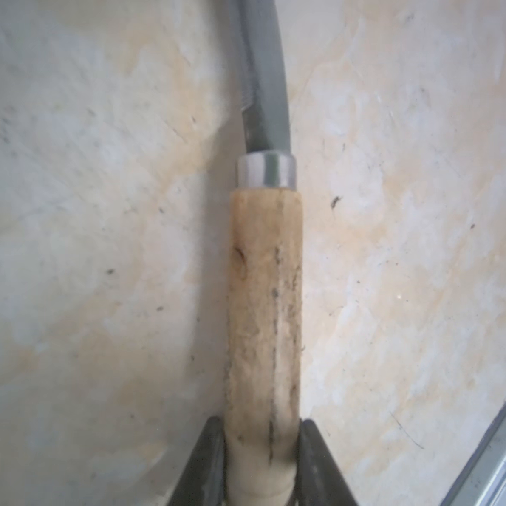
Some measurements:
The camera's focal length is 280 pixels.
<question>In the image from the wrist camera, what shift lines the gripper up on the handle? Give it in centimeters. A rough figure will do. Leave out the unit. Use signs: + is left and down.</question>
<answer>0, -2</answer>
